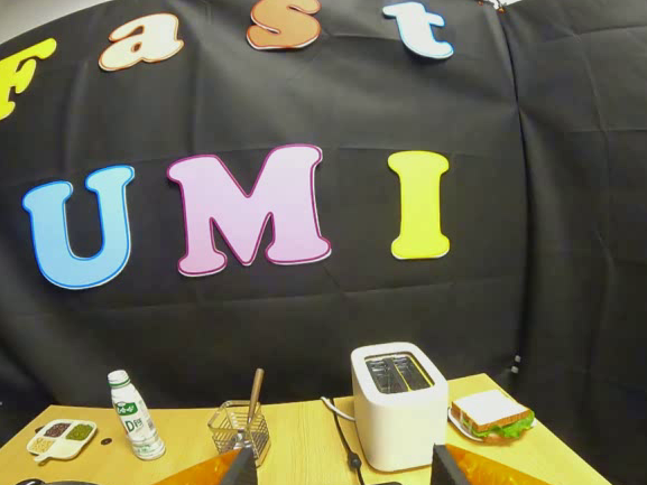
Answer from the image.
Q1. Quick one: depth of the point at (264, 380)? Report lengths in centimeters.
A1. The depth is 85.7 cm.

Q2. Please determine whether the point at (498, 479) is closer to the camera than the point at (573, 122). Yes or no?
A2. Yes

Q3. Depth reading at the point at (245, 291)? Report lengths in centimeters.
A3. That's 85.2 cm.

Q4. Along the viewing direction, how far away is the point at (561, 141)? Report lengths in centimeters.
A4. Close to 82.7 cm.

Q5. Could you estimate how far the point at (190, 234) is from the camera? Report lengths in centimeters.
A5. Roughly 82.6 cm from the viewpoint.

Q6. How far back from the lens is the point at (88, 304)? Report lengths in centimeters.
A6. It's about 77.8 cm away.

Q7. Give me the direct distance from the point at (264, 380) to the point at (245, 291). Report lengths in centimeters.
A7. Roughly 26.7 cm in a straight line.

